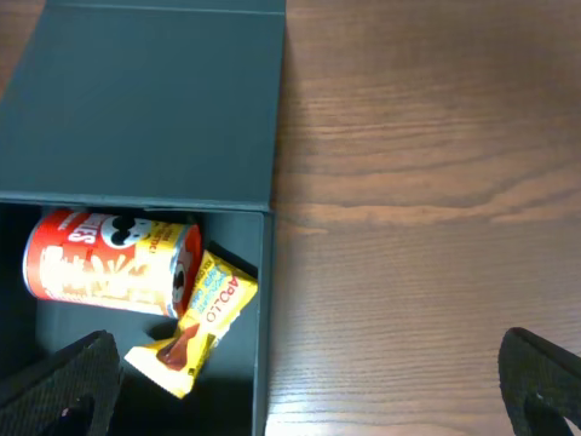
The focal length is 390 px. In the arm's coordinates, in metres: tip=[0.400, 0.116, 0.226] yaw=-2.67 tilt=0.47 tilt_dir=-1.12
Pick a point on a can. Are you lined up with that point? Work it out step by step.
Can: at (105, 260)
Spot straight below the gripper: (300, 268)
Error right in the picture ≈ -0.129 m
Error up in the picture ≈ 0.011 m
Picture right, in the arm's axes = (cos(yaw), sin(yaw)) = (cos(-2.67), sin(-2.67)) = (-0.891, -0.454)
Picture up, in the arm's axes = (-sin(yaw), cos(yaw)) = (0.454, -0.891)
Move = error right · picture right + error up · picture up = -0.129 · (-0.891, -0.454) + 0.011 · (0.454, -0.891) = (0.120, 0.049) m
Goal = tip + move = (0.400, 0.116) + (0.120, 0.049) = (0.520, 0.165) m
Distance to move = √(0.120² + 0.049²) = 0.130 m
Lined up (within 0.02 m)? 0.130 ≥ 0.02, so no
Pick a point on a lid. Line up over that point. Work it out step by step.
Lid: at (132, 125)
Spot straight below the gripper: (300, 268)
Error right in the picture ≈ -0.118 m
Error up in the picture ≈ 0.105 m
Picture right, in the arm's axes = (cos(yaw), sin(yaw)) = (cos(-2.67), sin(-2.67)) = (-0.891, -0.454)
Picture up, in the arm's axes = (-sin(yaw), cos(yaw)) = (0.454, -0.891)
Move = error right · picture right + error up · picture up = -0.118 · (-0.891, -0.454) + 0.105 · (0.454, -0.891) = (0.153, -0.040) m
Goal = tip + move = (0.400, 0.116) + (0.153, -0.040) = (0.553, 0.076) m
Distance to move = √(0.153² + (-0.040)²) = 0.158 m
Lined up before the move (within 0.02 m)? 0.158 ≥ 0.02, so no
